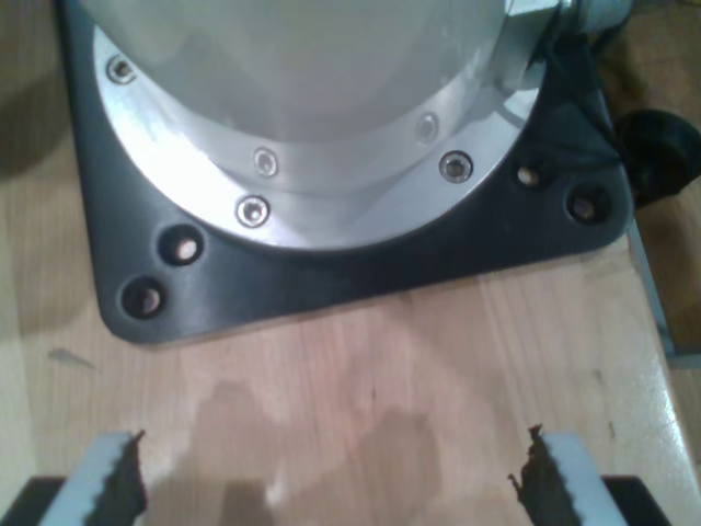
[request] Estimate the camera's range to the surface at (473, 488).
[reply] It's 174 mm away.
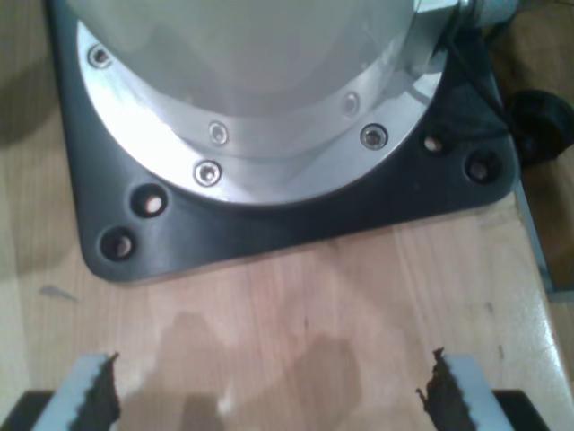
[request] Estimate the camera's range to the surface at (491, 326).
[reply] It's 177 mm away.
